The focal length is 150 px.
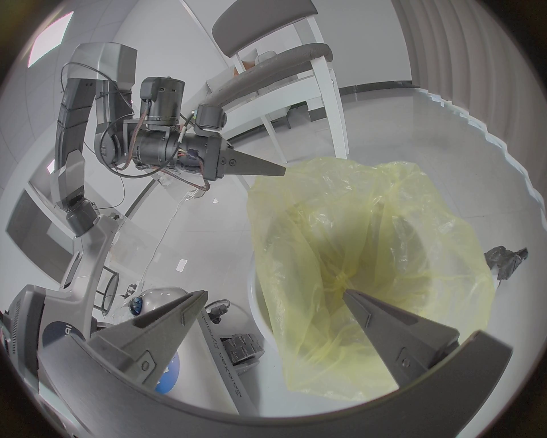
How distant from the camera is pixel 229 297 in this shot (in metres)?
0.447

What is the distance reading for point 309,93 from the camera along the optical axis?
0.729ft

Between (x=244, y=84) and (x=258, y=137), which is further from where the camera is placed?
(x=258, y=137)

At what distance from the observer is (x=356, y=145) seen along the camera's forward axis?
0.657m

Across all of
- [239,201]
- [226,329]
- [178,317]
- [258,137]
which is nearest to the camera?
[178,317]

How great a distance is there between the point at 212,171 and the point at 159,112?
11.0cm

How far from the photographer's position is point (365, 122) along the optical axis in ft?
2.527

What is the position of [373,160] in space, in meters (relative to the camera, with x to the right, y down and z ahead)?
(0.438, -0.258, 0.546)

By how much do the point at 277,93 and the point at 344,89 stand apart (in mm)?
1838

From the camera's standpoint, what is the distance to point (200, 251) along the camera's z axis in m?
0.660

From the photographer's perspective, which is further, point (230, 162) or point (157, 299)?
point (157, 299)

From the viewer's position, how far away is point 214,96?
254 millimetres

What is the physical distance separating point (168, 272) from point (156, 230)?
2.186 ft

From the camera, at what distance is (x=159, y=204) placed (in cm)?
156.8

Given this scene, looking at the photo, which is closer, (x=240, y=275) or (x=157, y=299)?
(x=157, y=299)

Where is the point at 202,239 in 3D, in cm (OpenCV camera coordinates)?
(-36.4, 10.2, 71.0)

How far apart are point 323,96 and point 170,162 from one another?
282mm

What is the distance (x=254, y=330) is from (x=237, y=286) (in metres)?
0.156

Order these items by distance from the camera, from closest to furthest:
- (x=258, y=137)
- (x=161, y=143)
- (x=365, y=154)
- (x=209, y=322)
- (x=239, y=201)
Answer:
(x=161, y=143), (x=209, y=322), (x=365, y=154), (x=239, y=201), (x=258, y=137)

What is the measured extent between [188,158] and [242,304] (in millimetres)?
423

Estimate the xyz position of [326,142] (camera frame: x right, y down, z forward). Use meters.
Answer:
(0.315, -0.451, 0.781)

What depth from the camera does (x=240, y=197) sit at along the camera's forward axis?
0.798 metres

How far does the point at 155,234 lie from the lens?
1.069 metres
